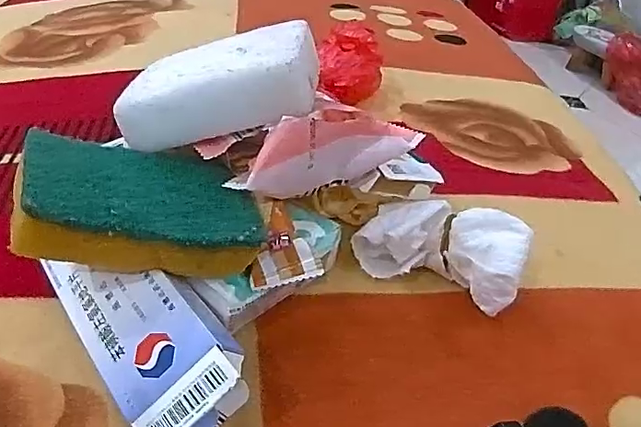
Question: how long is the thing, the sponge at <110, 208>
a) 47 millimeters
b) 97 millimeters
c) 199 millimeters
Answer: b)

